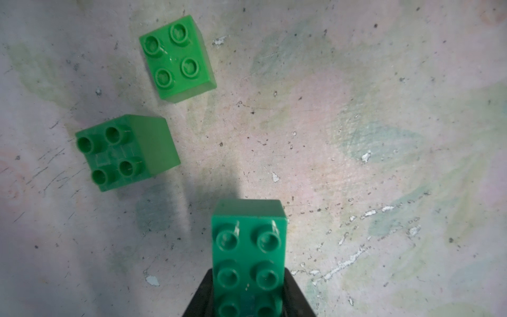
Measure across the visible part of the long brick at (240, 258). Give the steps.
Physical size ≈ 3.0 cm
Edge pixels: (212, 258), (284, 258)
Size in pixels = 284 − 212 = 72 px
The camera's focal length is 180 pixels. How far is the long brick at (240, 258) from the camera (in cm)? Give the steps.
Depth = focal length × physical size ÷ size in pixels = 180 × 3.0 ÷ 72 = 7.5 cm
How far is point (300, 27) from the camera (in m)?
0.104
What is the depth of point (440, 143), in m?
0.114
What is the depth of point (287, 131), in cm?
11.8
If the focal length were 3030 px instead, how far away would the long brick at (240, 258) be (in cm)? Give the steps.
Depth = focal length × physical size ÷ size in pixels = 3030 × 3.0 ÷ 72 = 126.2 cm
